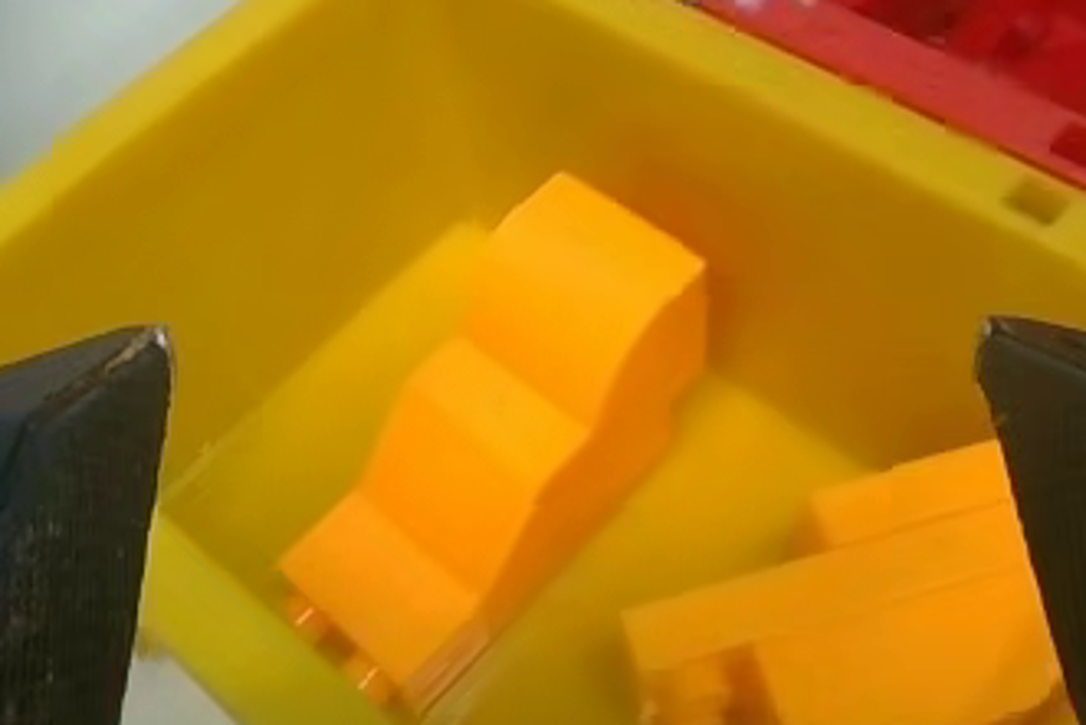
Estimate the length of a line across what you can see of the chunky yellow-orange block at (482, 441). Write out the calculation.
Actual size ≈ 4.0 cm
Endpoints: (406, 391), (601, 518)
Apparent size = √((601 − 406)² + (518 − 391)²) = 233 px
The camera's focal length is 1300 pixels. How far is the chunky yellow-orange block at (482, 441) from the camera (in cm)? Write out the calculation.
Depth = focal length × actual size ÷ apparent size = 1300 × 4.0 ÷ 233 = 22.3 cm
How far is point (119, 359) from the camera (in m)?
0.093
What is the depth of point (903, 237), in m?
0.183
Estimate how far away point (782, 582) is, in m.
0.183
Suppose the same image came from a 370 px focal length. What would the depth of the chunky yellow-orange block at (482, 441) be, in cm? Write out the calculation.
Depth = focal length × actual size ÷ apparent size = 370 × 4.0 ÷ 233 = 6.4 cm
